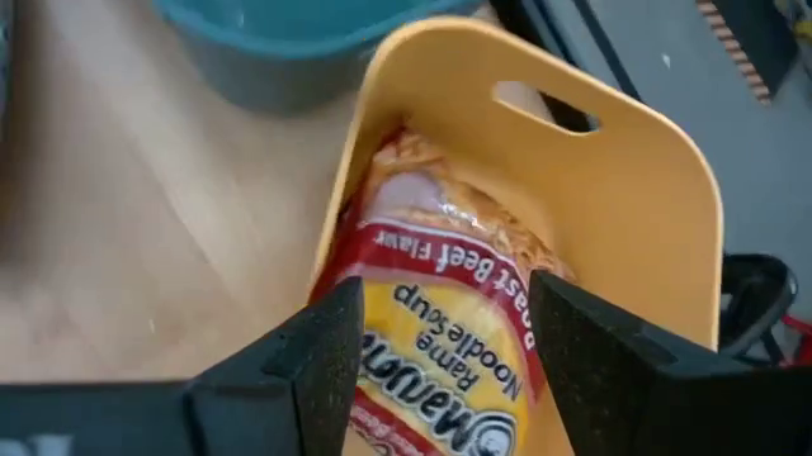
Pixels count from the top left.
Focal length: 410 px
Prompt: Give the along-axis distance from the fingertip plane to the orange bin @ [635, 141]. Answer in centimeters.
Response: about 7.7cm

Prompt: How far is the orange bin @ [635, 141] displaced sideways from the gripper fingers in centimeters?
Response: right: 8.5cm

Prompt: My hand camera: how far up or down to the orange bin @ [635, 141] from my aim in centimeters?
Response: up: 3.0cm

